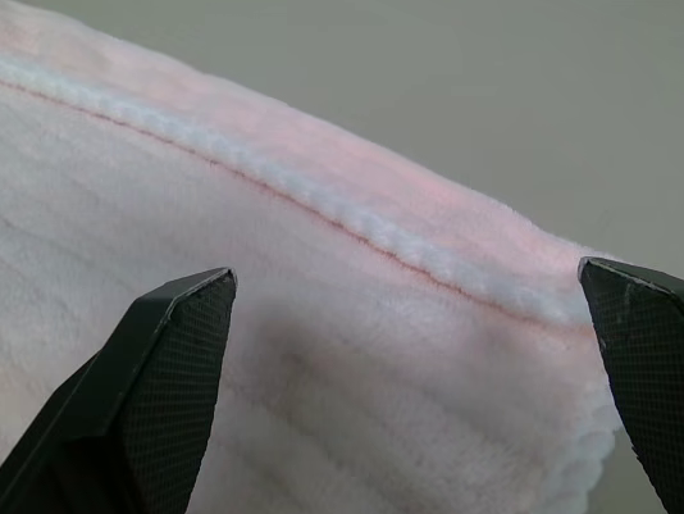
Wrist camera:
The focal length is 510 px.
How much farther the spot at pixel (450, 260) is than the spot at pixel (181, 280) from the camera: 4.7cm.
Comparing how far the spot at pixel (133, 445) and the spot at pixel (10, 121) are from the camera, the nearer is the spot at pixel (133, 445).
The spot at pixel (395, 445) lies at roughly 10.8cm from the camera.
Straight-line distance, the spot at pixel (181, 280) to the spot at pixel (133, 445): 3.6cm.
From the look of it, the spot at pixel (605, 291) is 9.2cm from the camera.
From the viewpoint of this photo, the spot at pixel (388, 177) is 16.5cm away.
Measured in 3D, the distance from the spot at pixel (605, 291) to the spot at pixel (388, 177) is 8.7cm.
